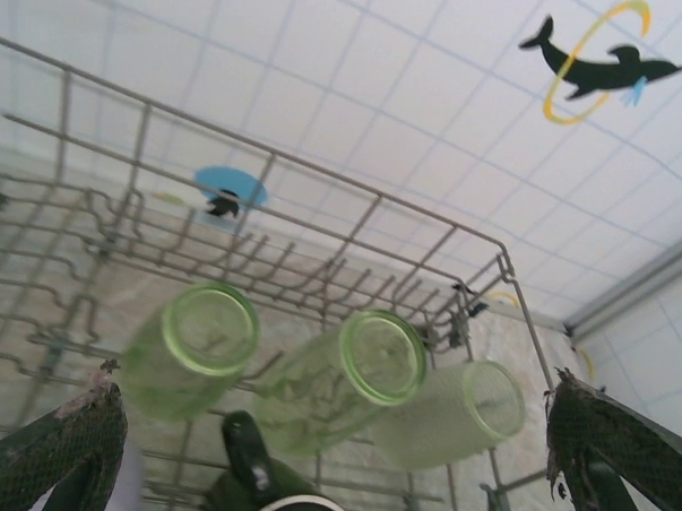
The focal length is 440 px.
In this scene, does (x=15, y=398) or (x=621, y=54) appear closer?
(x=15, y=398)

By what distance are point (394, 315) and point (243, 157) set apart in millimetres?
300

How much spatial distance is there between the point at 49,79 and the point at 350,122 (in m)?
0.306

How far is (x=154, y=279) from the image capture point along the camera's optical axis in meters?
0.440

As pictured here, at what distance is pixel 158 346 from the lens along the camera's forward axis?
27.0 centimetres

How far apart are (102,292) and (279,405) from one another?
0.687ft

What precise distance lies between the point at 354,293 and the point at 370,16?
309 mm

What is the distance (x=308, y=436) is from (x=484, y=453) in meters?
0.275

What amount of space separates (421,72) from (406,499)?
1.329ft

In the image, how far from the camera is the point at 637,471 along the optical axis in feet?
0.230

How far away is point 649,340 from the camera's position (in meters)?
0.684

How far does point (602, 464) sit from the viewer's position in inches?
3.20

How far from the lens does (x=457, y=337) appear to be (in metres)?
0.478

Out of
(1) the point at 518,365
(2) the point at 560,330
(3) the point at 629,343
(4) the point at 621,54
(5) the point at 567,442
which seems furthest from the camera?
(2) the point at 560,330

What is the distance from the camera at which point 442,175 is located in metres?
0.545

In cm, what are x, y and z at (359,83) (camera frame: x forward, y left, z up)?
(45.4, -1.9, 17.7)

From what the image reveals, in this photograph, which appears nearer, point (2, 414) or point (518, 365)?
point (2, 414)

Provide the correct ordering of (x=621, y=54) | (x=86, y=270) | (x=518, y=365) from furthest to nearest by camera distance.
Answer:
(x=518, y=365) > (x=621, y=54) > (x=86, y=270)

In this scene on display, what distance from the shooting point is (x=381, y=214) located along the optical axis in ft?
1.922

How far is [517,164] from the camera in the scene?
540 mm

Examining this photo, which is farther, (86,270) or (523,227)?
(523,227)

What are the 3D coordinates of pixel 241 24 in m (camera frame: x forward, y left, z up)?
(0.404, 0.092, 0.214)

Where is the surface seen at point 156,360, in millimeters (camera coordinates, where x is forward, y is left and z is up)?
(274, 115, -65)
